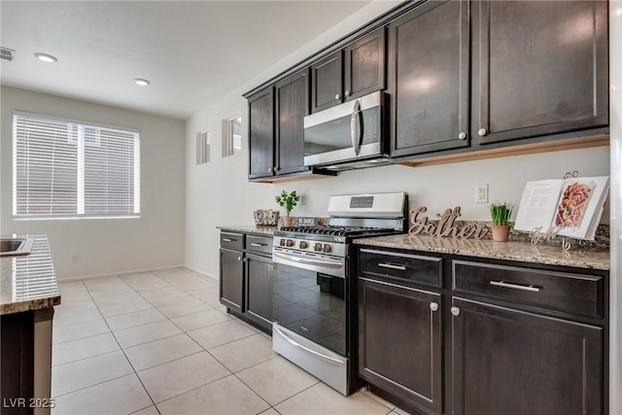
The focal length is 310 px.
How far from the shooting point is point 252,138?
3.37 m

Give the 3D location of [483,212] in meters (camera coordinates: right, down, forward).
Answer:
(1.06, 0.03, 1.91)

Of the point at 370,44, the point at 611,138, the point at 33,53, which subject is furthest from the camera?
the point at 33,53

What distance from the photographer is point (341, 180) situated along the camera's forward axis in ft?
9.26

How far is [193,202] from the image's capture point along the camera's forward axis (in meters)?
5.41

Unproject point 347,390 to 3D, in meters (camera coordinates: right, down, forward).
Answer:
(0.22, 1.09, 1.86)

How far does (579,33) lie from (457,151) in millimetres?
676

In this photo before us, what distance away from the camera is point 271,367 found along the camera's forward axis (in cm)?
220

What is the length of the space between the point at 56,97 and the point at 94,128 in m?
0.58

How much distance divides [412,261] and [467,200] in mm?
680

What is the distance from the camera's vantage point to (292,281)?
229 centimetres

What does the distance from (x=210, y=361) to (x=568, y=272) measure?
221cm

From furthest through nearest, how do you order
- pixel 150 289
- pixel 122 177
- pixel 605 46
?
pixel 122 177 → pixel 150 289 → pixel 605 46

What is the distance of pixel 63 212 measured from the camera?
180 inches

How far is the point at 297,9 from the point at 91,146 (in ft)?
13.2

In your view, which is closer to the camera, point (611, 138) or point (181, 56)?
point (611, 138)

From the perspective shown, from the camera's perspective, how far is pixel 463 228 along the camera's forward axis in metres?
1.94

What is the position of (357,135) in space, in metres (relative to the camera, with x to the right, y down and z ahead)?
(0.32, -0.49, 2.15)

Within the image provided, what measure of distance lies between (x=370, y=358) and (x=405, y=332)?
1.04ft

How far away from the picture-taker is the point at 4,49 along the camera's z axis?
10.1 ft

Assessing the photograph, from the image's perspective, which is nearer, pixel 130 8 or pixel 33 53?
pixel 130 8

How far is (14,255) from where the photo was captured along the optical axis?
1.44m

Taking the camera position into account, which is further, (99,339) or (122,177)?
(122,177)
